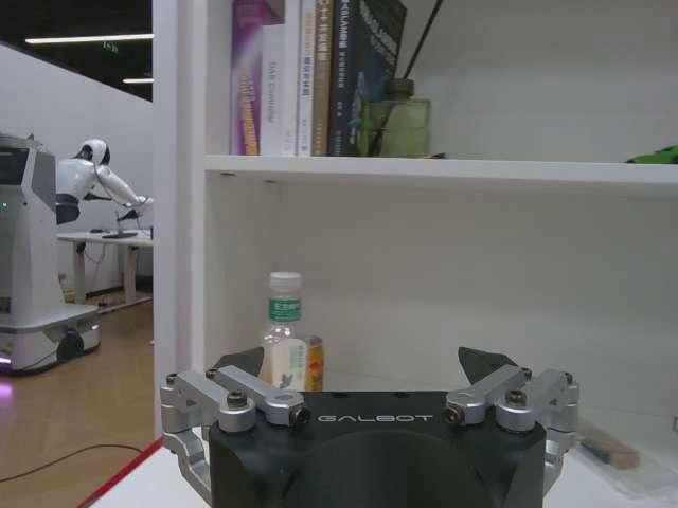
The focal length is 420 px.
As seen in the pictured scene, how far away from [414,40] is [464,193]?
254 mm

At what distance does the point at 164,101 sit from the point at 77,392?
209.2cm

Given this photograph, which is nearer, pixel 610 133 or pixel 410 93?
pixel 410 93

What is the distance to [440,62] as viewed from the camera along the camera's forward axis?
25.55 inches

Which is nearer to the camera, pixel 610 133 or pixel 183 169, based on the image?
pixel 610 133

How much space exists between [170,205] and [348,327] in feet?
1.343

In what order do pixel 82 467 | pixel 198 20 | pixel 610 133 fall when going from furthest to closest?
pixel 82 467 > pixel 610 133 > pixel 198 20

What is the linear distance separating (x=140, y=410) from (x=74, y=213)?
1.399 meters

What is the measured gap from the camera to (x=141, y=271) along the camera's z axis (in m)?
4.616

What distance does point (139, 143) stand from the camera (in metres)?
4.783

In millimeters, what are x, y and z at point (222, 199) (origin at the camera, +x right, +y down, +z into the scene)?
(-154, -79, 548)

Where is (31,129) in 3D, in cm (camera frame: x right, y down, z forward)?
(-269.2, -113.1, 360.6)

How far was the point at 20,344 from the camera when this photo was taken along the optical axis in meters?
2.315

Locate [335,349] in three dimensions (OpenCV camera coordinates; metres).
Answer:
(-0.008, 0.162, 0.742)

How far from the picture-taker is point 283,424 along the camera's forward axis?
0.418ft

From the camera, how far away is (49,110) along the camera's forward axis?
12.349 feet

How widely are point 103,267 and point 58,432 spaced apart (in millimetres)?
2900

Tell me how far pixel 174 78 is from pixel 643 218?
2.668 ft

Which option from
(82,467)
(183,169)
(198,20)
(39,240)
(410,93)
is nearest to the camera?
(198,20)

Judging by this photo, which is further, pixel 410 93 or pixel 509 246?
pixel 509 246

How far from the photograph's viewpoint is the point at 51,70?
12.299ft

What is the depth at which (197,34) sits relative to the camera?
483mm

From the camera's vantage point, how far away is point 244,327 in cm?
63.6
